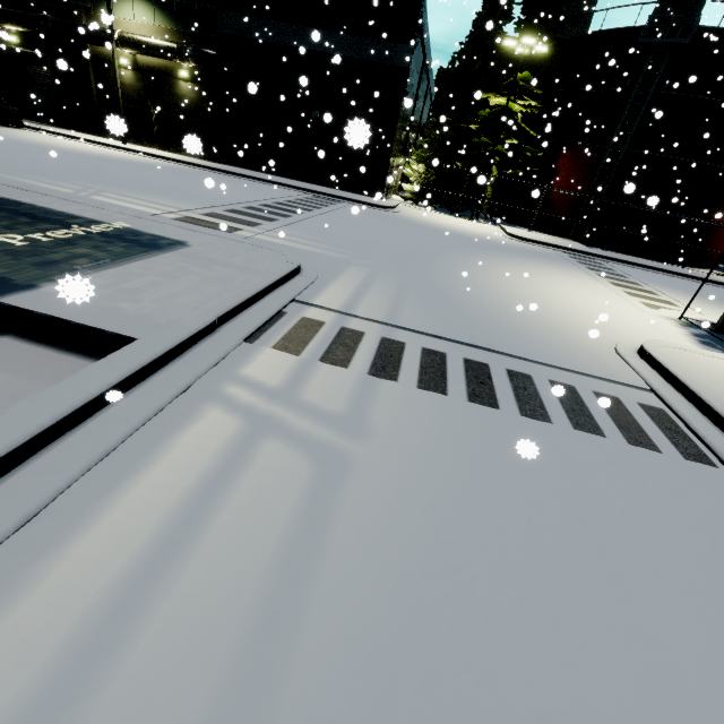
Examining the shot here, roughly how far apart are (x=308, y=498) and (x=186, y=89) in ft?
105

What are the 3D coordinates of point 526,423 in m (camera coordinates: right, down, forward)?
(2.09, 0.78, 4.59)

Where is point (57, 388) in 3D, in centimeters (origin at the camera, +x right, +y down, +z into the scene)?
(-264, 23, 313)

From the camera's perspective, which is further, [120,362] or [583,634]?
[120,362]

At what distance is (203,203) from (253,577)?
14270 mm

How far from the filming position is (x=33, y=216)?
7.36m

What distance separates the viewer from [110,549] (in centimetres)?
238

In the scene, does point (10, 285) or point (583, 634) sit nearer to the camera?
point (583, 634)

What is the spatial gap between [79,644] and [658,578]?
408 centimetres

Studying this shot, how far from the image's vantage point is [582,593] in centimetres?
272

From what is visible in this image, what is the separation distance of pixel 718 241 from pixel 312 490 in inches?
1404

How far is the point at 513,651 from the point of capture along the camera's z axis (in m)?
2.30

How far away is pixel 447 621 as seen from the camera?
237 cm

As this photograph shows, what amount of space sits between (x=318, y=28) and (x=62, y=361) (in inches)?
1063

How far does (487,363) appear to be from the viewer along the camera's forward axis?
5992 mm

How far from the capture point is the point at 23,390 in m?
3.74

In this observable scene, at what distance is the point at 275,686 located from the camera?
1.94m

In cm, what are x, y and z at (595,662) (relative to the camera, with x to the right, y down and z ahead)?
(151, 194, 233)

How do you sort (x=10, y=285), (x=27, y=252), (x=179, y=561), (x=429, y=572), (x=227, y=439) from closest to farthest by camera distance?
(x=179, y=561)
(x=429, y=572)
(x=227, y=439)
(x=10, y=285)
(x=27, y=252)

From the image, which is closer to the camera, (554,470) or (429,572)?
(429,572)

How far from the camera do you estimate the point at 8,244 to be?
5.85 metres

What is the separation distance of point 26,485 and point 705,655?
16.0 ft

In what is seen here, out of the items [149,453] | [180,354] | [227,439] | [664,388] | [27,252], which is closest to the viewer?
[149,453]
